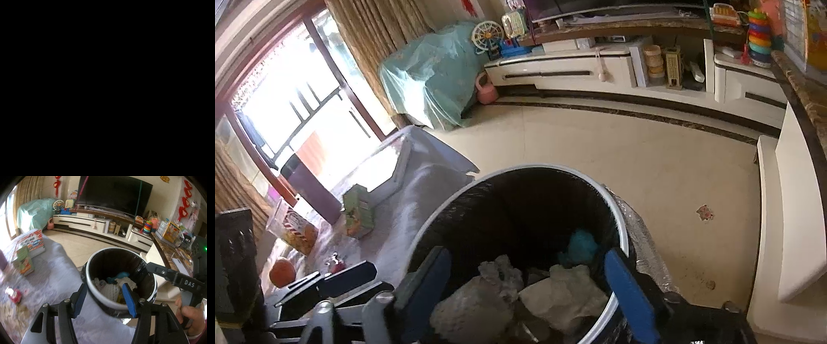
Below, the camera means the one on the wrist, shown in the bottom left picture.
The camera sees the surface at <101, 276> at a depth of 29 centimeters.
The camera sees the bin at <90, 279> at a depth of 16 centimeters.
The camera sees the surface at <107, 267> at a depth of 28 centimeters.
